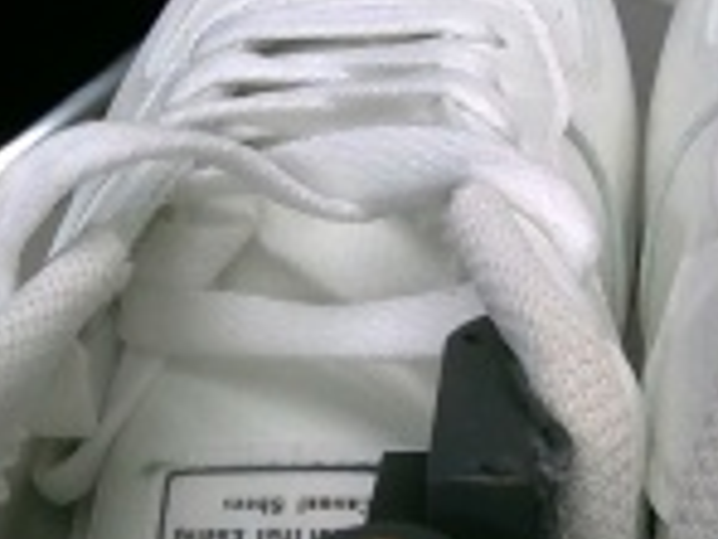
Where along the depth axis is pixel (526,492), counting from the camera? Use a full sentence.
From the lens, pixel (526,492) is about 7.8 cm away.

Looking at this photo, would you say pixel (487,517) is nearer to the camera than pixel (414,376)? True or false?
True.

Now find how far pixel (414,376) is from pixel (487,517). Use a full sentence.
The actual distance between pixel (487,517) and pixel (414,376) is close to 6.0 cm.

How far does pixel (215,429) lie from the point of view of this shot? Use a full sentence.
The camera sees pixel (215,429) at a depth of 14.5 cm.

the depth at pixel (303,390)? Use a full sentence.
The depth at pixel (303,390) is 14.3 cm.

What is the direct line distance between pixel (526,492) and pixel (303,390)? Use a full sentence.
The distance separating pixel (526,492) and pixel (303,390) is roughly 6.8 cm.

